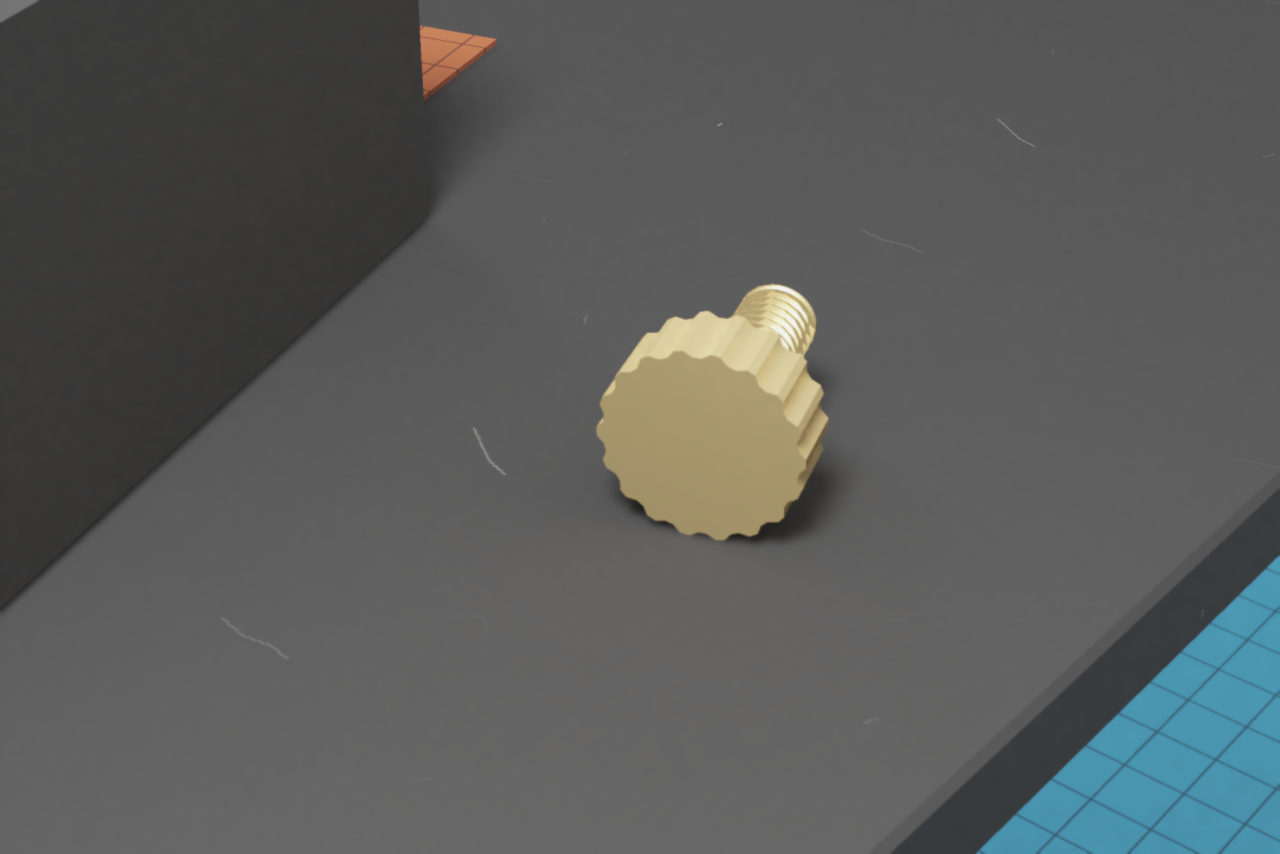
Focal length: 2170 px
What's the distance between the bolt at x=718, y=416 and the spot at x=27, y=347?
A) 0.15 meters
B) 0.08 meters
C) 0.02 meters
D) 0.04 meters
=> A)
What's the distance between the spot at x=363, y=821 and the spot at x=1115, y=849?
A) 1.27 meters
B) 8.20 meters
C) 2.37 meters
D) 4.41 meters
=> A)
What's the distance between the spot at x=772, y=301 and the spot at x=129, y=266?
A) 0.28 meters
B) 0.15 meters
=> B)
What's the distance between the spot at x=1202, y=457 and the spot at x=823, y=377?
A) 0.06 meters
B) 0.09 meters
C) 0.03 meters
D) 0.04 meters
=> B)
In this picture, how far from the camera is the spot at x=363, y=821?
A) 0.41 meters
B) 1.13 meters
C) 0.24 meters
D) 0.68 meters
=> A)
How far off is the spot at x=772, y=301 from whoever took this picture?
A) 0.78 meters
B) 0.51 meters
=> B)
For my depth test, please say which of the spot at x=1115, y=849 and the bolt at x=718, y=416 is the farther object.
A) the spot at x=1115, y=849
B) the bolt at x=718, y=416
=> A)
